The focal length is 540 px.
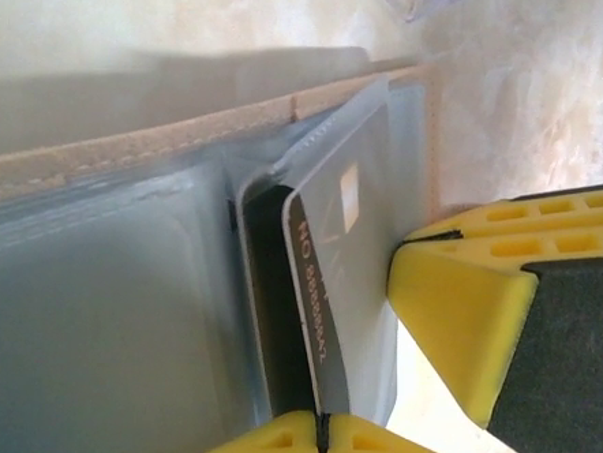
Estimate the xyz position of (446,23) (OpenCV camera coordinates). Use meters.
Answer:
(0.038, -0.053, 0.141)

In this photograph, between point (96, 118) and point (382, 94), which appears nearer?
point (96, 118)

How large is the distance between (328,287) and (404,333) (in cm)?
6.1

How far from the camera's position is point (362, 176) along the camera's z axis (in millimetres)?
118

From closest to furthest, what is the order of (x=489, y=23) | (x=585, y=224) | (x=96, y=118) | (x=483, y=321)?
(x=96, y=118)
(x=483, y=321)
(x=585, y=224)
(x=489, y=23)

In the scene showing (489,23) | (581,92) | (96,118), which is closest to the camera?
(96,118)

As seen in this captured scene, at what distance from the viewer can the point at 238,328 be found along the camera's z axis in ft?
0.349

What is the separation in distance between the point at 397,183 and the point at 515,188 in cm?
8.7

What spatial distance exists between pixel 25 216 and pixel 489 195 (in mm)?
153

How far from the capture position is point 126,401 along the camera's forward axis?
9.0 cm

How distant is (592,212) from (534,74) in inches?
3.49

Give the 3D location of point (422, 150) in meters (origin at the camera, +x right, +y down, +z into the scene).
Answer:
(0.033, -0.020, 0.144)

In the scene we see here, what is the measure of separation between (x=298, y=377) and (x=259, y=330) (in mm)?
12

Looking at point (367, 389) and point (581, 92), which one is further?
point (581, 92)

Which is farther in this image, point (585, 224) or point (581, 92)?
point (581, 92)

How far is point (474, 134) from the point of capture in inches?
6.57

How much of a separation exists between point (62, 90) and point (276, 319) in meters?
0.052

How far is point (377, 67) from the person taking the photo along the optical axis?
4.82 inches

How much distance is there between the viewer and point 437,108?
147 mm

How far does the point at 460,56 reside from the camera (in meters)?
0.149

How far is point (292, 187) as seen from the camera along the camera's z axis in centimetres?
9.6

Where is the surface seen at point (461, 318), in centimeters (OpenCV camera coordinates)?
(3.2, 1.9, 10.6)

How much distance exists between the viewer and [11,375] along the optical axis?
0.075 m
